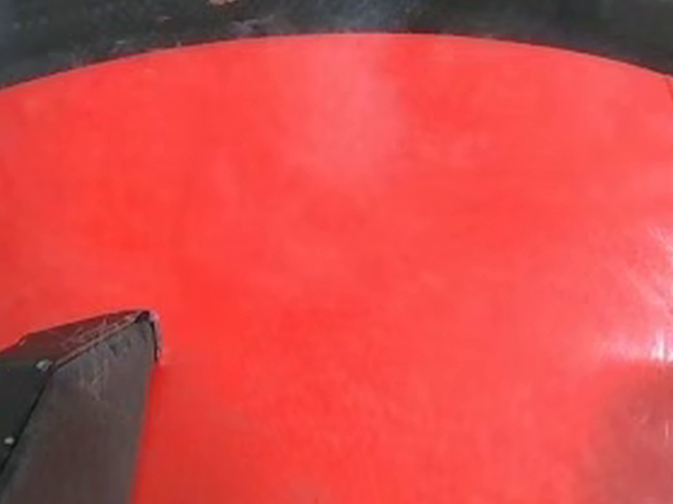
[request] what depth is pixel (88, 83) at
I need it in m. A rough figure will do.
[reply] Maybe 0.13 m.
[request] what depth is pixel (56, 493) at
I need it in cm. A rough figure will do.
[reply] The camera is 8 cm from pixel (56, 493).
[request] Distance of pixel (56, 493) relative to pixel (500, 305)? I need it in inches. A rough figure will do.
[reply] Roughly 2 in in a straight line.
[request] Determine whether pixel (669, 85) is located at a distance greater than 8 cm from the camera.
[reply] yep
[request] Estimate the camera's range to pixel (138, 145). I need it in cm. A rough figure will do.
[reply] It's 12 cm away.
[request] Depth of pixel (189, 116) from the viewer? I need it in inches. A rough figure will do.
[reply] Somewhere near 5 in.
